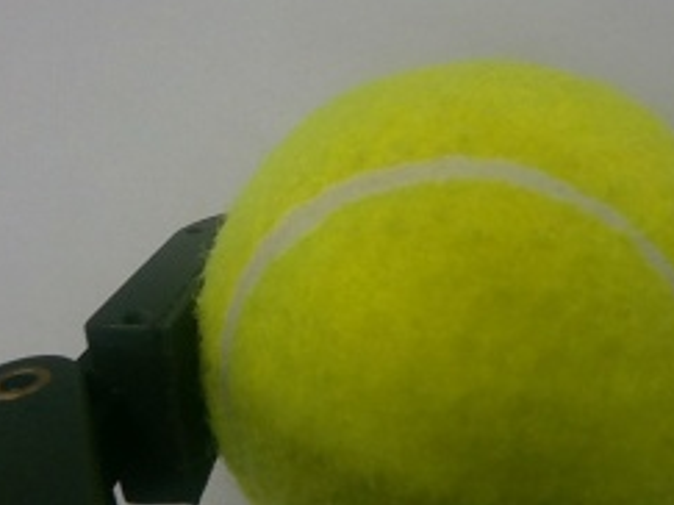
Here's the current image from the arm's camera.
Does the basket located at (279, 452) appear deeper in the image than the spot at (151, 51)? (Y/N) No basket in view, so I can't say.
